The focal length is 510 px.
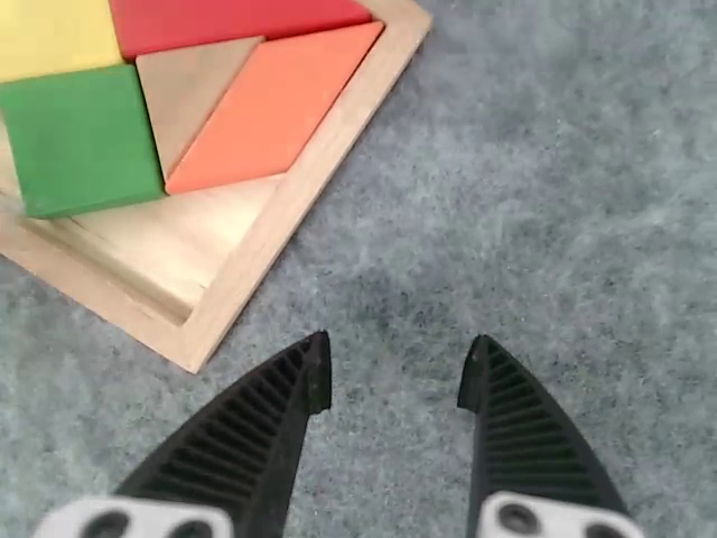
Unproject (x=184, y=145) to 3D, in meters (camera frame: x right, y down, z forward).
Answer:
(-0.046, -0.032, 0.140)

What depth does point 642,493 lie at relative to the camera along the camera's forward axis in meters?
0.16

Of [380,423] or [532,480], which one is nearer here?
[532,480]

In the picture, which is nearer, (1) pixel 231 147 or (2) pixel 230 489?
(2) pixel 230 489

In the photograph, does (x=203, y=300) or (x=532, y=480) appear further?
(x=203, y=300)

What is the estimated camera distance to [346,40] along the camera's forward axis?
0.465ft

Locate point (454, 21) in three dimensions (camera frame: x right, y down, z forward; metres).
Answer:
(0.030, -0.072, 0.152)

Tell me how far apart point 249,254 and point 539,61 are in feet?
0.34

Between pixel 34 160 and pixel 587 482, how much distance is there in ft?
0.48

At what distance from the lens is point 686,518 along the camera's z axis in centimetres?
16.1

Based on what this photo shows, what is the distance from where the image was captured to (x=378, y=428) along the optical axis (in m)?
0.15

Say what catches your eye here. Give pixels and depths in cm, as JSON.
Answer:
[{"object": "orange parallelogram", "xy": [281, 100], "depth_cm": 14.1}, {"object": "square wooden tray", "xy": [283, 229], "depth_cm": 14.3}, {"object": "green square", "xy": [77, 135], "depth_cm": 13.7}]

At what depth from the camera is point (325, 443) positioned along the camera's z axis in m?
0.15

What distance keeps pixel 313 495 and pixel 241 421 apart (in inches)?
2.91

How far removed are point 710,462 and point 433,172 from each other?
0.13 meters

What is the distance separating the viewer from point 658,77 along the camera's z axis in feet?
0.51

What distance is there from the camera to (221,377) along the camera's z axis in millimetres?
152

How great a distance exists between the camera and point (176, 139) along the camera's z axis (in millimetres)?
140
